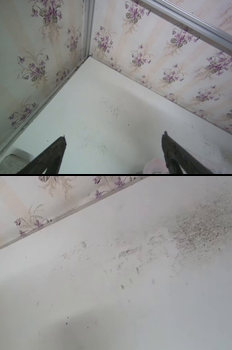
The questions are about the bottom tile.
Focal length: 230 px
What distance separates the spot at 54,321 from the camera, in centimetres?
45.6cm.
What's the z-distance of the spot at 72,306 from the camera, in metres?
0.459m.
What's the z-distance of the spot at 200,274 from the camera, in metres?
0.421m.
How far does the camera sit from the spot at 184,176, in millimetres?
515mm.
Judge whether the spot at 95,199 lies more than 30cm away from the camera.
Yes.
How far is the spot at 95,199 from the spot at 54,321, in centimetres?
28.3cm.
